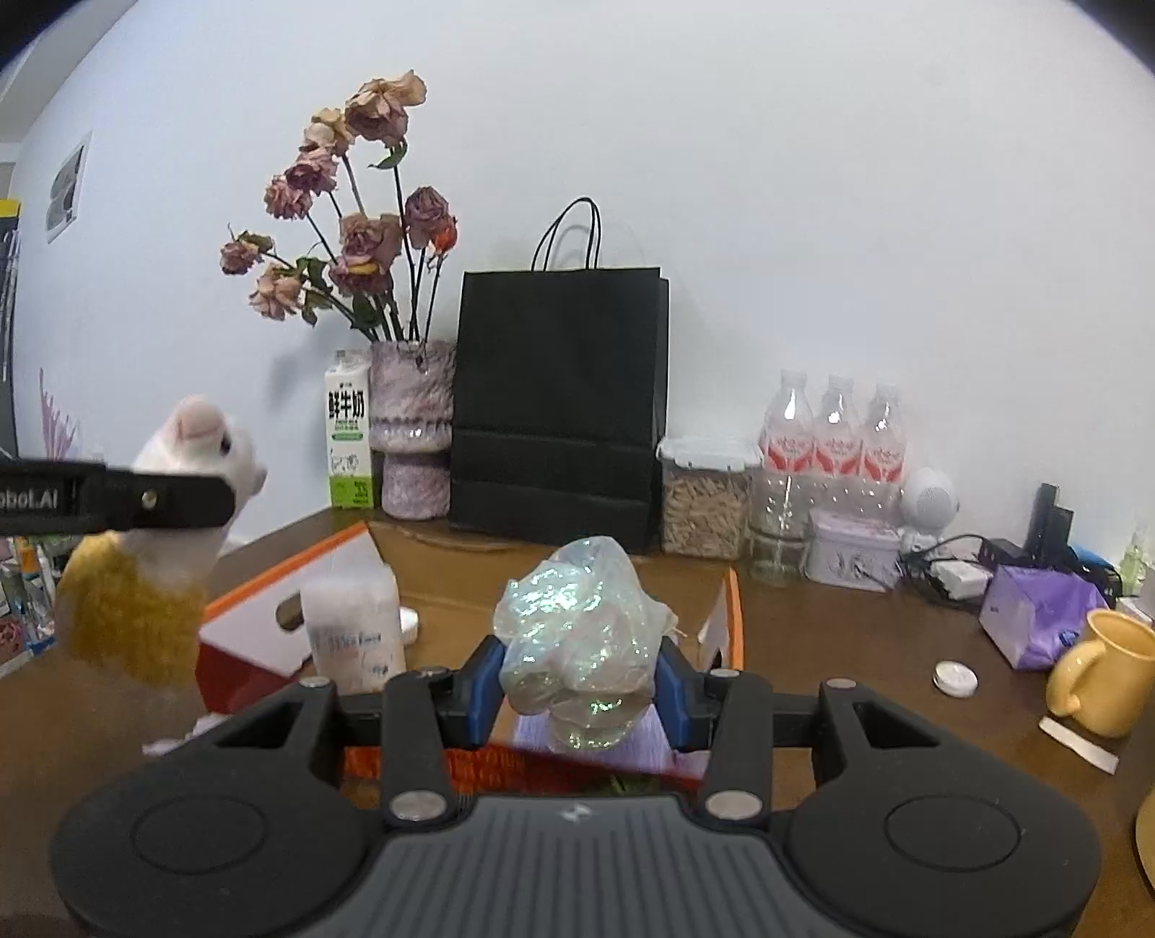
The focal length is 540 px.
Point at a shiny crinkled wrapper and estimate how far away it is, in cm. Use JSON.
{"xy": [579, 626], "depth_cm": 12.6}
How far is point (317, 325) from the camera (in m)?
0.79
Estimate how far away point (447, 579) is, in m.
0.47
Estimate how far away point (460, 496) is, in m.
0.67
